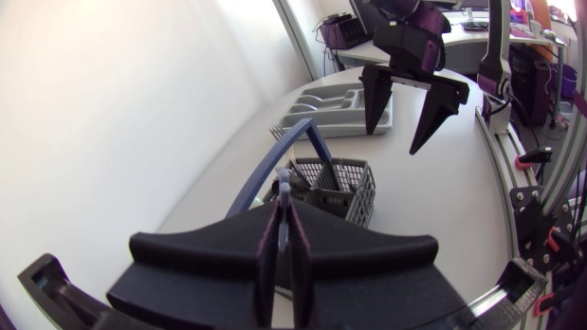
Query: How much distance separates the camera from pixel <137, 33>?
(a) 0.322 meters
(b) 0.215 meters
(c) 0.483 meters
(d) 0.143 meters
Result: c
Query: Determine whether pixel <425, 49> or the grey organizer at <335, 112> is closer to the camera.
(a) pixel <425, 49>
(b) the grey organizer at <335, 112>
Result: a
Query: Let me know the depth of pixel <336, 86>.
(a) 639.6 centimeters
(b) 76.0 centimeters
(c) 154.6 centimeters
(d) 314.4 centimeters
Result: b
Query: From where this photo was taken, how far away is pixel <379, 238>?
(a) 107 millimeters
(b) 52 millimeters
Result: b
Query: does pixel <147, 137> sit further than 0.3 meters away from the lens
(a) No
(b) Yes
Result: b
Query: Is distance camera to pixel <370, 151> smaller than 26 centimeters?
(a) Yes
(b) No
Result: b
